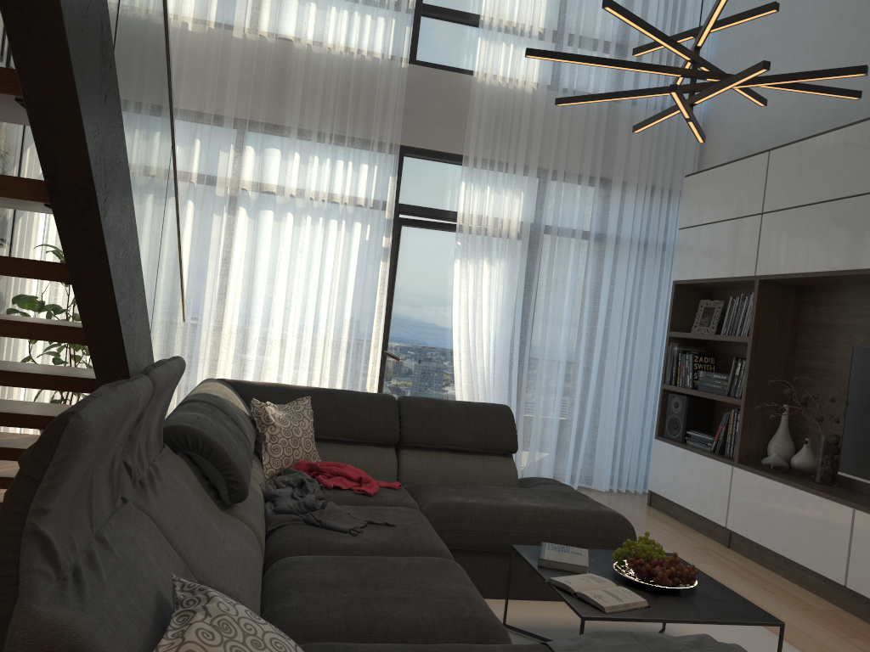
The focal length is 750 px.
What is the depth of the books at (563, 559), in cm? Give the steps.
Endpoints: (539, 554), (588, 562)
Actual size ≈ 18.6 cm
Size in pixels = √((588 − 539)² + (562 − 554)²) = 50 px
Depth = focal length × actual size ÷ size in pixels = 750 × 18.6 ÷ 50 = 279.0 cm
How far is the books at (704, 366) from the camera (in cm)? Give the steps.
Endpoints: (698, 352), (697, 388)
Actual size ≈ 25.3 cm
Size in pixels = √((698 − 697)² + (388 − 352)²) = 36 px
Depth = focal length × actual size ÷ size in pixels = 750 × 25.3 ÷ 36 = 527.1 cm
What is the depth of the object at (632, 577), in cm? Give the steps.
Endpoints: (612, 565), (694, 587)
Actual size ≈ 30.5 cm
Size in pixels = √((694 − 612)² + (587 − 565)²) = 85 px
Depth = focal length × actual size ÷ size in pixels = 750 × 30.5 ÷ 85 = 269.1 cm
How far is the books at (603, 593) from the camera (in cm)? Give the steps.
Endpoints: (548, 581), (647, 607)
Actual size ≈ 34.0 cm
Size in pixels = √((647 − 548)² + (607 − 581)²) = 102 px
Depth = focal length × actual size ÷ size in pixels = 750 × 34.0 ÷ 102 = 250.0 cm
